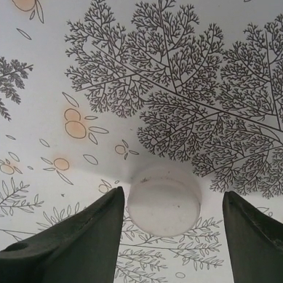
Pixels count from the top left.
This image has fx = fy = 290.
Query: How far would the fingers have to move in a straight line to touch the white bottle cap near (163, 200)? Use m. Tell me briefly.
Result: 0.01 metres away.
